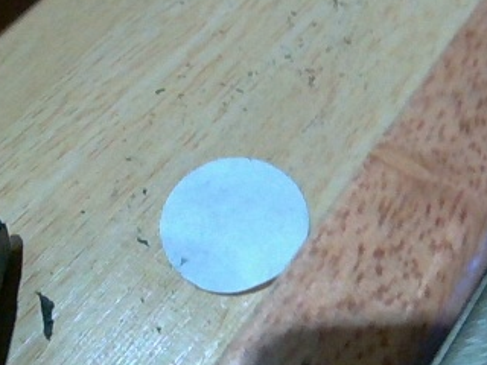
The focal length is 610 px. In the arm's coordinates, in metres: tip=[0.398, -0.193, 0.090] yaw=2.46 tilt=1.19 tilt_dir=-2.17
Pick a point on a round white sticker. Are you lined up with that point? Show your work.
Round white sticker: at (233, 225)
Going straight down, the gripper lands at: (251, 250)
Error right in the image ≈ -0.003 m
Error up in the image ≈ 0.003 m
Image right, in the arm's axes = (cos(yaw), sin(yaw)) = (cos(2.46), sin(2.46)) = (-0.777, 0.630)
Image up, in the arm's axes = (-sin(yaw), cos(yaw)) = (-0.630, -0.777)
Move = error right * image right + error up * image up = -0.003 * (-0.777, 0.630) + 0.003 * (-0.630, -0.777) = (0.000, -0.004) m
Goal = tip + move = (0.398, -0.193) + (0.000, -0.004) = (0.398, -0.197) m
Distance to move = sqrt(0.000^2 + (-0.004)^2) = 0.004 m
Lined up (within 0.02 m)? 0.004 < 0.02, so yes
